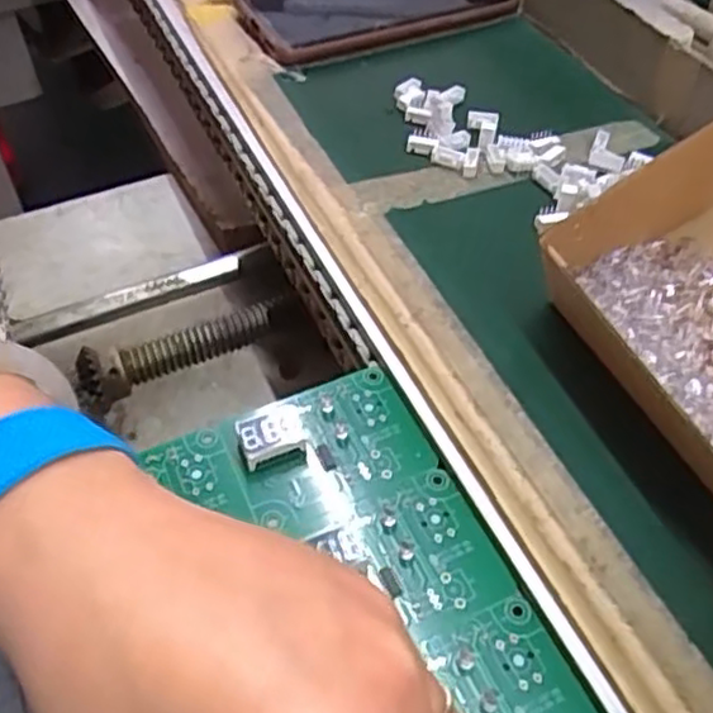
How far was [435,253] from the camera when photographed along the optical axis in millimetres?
353

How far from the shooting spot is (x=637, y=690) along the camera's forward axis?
0.25 metres

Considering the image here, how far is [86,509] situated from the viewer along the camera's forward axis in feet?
0.62

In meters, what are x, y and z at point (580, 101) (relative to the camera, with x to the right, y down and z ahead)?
(0.127, -0.145, 0.456)

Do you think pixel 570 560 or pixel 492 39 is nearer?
pixel 570 560

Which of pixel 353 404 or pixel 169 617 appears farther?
pixel 353 404

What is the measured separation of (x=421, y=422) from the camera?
0.31 m

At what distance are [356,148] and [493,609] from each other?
304 mm

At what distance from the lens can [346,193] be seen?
378 millimetres

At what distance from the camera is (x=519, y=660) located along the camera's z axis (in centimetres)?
26.0

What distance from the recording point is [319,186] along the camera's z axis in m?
0.38

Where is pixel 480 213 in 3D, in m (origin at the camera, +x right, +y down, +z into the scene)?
(0.057, -0.066, 0.374)

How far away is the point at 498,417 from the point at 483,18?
30.7 centimetres

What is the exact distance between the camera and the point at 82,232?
544 mm

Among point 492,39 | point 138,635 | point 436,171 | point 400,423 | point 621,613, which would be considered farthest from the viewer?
point 492,39

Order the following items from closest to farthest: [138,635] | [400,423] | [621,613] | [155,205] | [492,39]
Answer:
[138,635]
[621,613]
[400,423]
[492,39]
[155,205]

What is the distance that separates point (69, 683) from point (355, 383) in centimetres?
17.3

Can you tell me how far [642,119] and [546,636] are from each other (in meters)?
0.28

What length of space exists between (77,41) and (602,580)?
102.6cm

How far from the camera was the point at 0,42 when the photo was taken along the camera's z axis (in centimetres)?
98.9

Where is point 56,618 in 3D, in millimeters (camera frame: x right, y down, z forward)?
(-63, 55, 176)

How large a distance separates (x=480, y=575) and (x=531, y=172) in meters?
0.20

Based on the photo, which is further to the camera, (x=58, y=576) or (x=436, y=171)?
(x=436, y=171)
